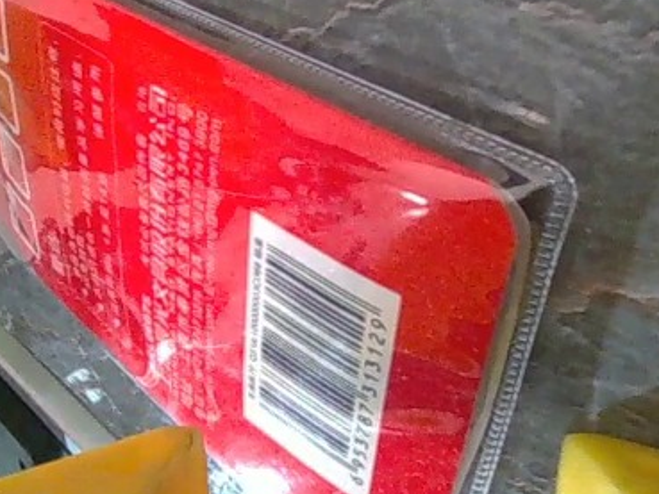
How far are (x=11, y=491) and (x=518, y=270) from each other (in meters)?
0.06

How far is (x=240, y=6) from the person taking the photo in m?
0.10

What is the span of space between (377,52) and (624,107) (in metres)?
0.03

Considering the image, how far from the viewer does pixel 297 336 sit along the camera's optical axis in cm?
11.3

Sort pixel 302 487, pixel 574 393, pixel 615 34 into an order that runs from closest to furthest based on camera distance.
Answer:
pixel 615 34 < pixel 574 393 < pixel 302 487

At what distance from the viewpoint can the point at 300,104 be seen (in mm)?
94

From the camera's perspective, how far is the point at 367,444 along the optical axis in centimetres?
11.2

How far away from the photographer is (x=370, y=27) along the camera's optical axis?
86mm

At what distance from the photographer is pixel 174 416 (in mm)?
158

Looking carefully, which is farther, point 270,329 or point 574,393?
point 270,329

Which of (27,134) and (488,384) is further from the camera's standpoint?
(27,134)

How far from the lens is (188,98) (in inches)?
4.33

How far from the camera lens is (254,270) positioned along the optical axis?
4.49 inches

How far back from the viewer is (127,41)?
117 millimetres

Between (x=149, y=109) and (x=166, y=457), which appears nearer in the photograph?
(x=166, y=457)

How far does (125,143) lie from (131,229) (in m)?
0.02

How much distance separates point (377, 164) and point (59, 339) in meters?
0.16

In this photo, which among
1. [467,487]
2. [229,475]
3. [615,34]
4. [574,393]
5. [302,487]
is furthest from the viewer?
[229,475]

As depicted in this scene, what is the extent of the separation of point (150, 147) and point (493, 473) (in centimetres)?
7.7

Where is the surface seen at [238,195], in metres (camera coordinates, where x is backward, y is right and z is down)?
(-0.110, -0.014, -0.008)

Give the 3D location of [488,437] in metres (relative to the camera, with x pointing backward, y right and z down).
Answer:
(-0.100, 0.023, 0.027)

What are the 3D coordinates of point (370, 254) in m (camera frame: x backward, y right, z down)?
(-0.095, 0.006, 0.001)

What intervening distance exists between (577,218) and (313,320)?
0.152 feet
